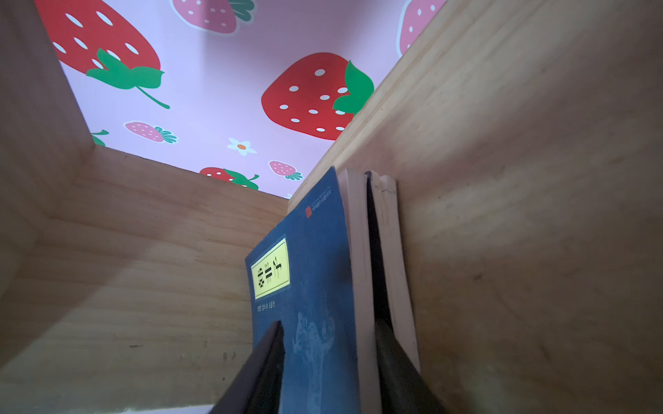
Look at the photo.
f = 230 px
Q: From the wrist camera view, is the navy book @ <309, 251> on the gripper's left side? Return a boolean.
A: true
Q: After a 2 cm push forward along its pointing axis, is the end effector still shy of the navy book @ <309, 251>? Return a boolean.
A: true
